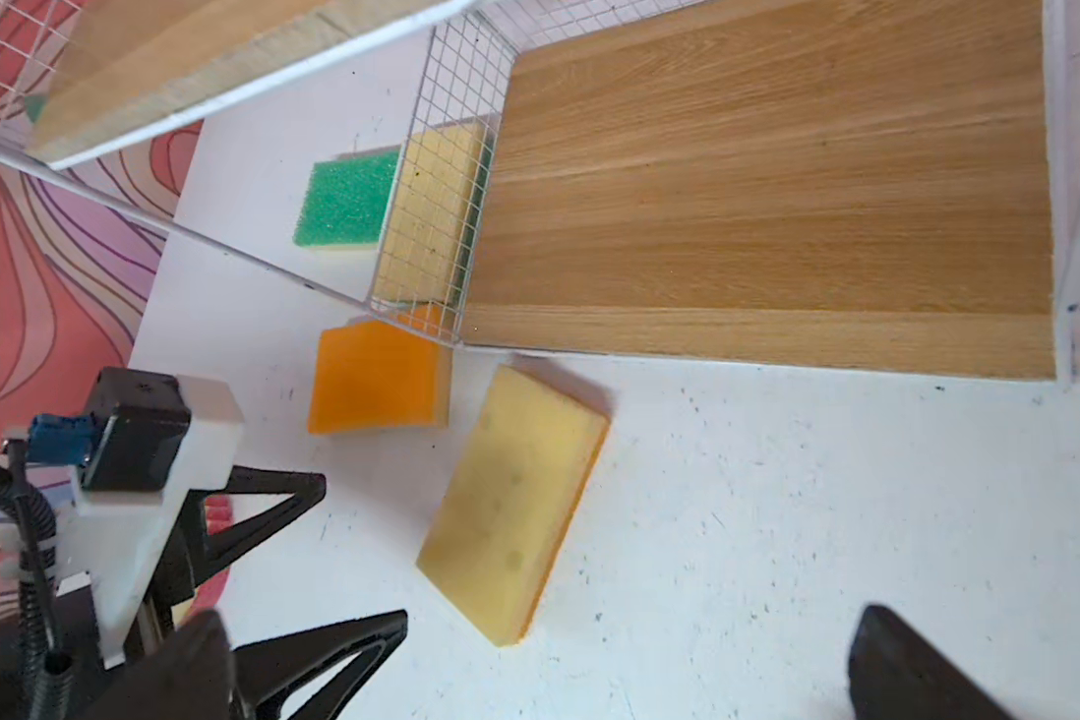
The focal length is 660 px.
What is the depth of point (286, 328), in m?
0.552
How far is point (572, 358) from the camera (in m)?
0.372
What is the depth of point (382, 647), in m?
0.279
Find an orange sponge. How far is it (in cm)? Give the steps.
Location: (381, 382)
Edges: (379, 321), (379, 428)
Span in the image = 428 - 321 = 107 px
Real span: about 6.7 cm
Distance = focal length * real span / span in the image = 660 * 6.7 / 107 = 41.3 cm
